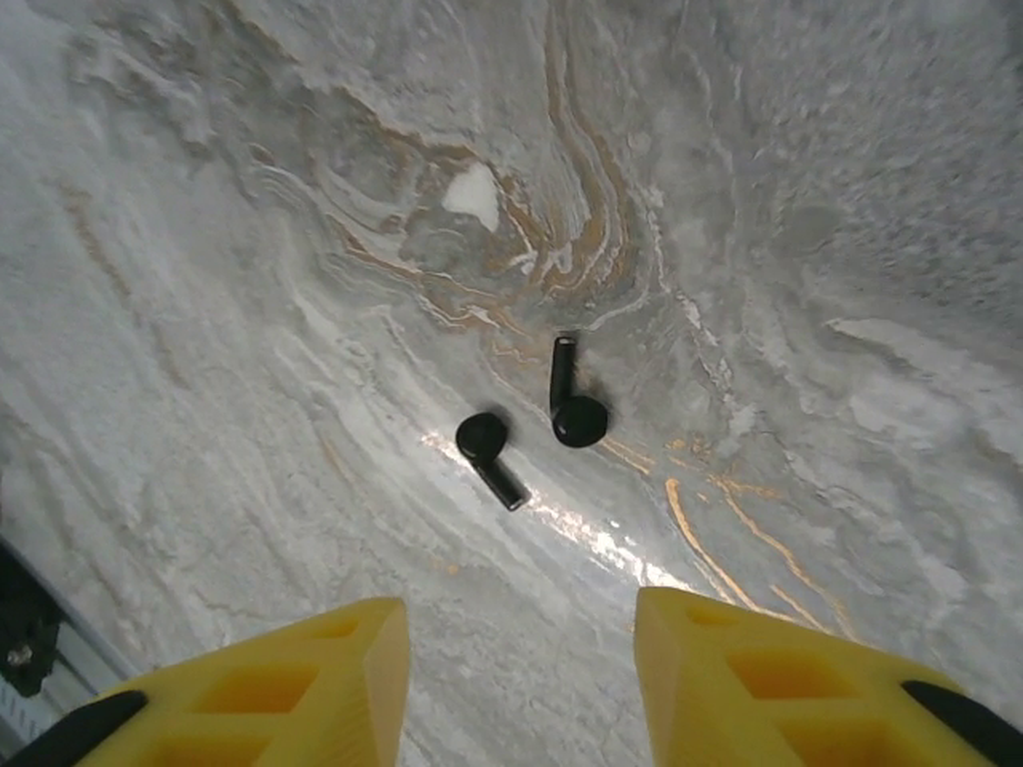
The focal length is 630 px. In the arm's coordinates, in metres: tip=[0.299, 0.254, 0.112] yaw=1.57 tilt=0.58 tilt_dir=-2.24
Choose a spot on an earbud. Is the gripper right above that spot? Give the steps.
Earbud: pixel (481, 438)
Going straight down, the gripper lands at: (673, 474)
Gap right in the image ≈ -0.058 m
Gap up in the image ≈ 0.008 m
Image right, in the arm's axes = (cos(yaw), sin(yaw)) = (cos(1.57), sin(1.57)) = (0.001, 1.000)
Image up, in the arm's axes = (-sin(yaw), cos(yaw)) = (-1.000, 0.001)
Move = gap right × image right + gap up × image up = -0.058 × (0.001, 1.000) + 0.008 × (-1.000, 0.001) = (-0.008, -0.058) m
New position = tip + move = (0.299, 0.254) + (-0.008, -0.058) = (0.291, 0.196) m
Length of the move = √((-0.008)² + (-0.058)²) = 0.059 m
Lined up (within 0.02 m)? 0.059 ≥ 0.02, so no
